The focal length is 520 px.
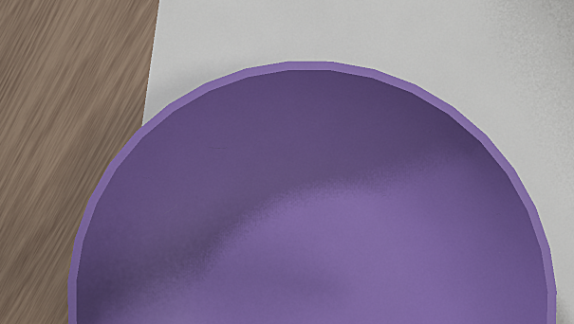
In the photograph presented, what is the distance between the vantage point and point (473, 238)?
0.192m

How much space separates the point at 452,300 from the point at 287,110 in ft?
0.322

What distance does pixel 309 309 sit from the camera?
0.696 ft

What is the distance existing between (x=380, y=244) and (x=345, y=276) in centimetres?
1.9

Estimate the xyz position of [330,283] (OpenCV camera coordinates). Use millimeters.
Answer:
(18, 49, 211)

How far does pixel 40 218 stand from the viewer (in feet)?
0.747

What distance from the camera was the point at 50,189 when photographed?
8.92 inches

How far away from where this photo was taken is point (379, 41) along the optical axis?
207mm

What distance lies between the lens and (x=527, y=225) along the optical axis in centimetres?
17.2

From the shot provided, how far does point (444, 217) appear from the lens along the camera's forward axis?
0.648ft

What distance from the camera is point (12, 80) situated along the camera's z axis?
0.226m

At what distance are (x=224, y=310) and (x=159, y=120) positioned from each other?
84 mm

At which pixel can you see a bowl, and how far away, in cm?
(309,234), 21.0 cm

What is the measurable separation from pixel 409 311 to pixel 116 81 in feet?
0.501

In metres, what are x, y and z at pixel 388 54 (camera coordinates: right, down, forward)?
(0.041, -0.044, 0.207)
